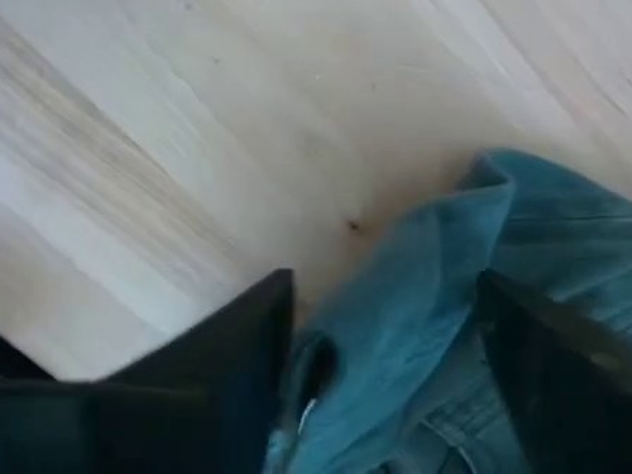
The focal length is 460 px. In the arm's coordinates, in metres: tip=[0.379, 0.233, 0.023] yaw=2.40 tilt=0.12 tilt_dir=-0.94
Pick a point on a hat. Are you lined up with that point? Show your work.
Hat: pixel (428, 305)
Going straight down, the gripper lands at: (394, 293)
Error right in the picture: about 0.009 m
Error up in the picture: about -0.005 m
Picture right, in the arm's axes = (cos(yaw), sin(yaw)) = (cos(2.40), sin(2.40)) = (-0.737, 0.675)
Picture up, in the arm's axes = (-sin(yaw), cos(yaw)) = (-0.675, -0.737)
Move = error right * picture right + error up * picture up = 0.009 * (-0.737, 0.675) + (-0.005) * (-0.675, -0.737) = (-0.003, 0.010) m
Target = tip + move = (0.379, 0.233) + (-0.003, 0.010) = (0.376, 0.243) m
Distance to move = sqrt((-0.003)^2 + 0.010^2) = 0.010 m
Lined up (within 0.02 m)? 0.010 < 0.02, so yes
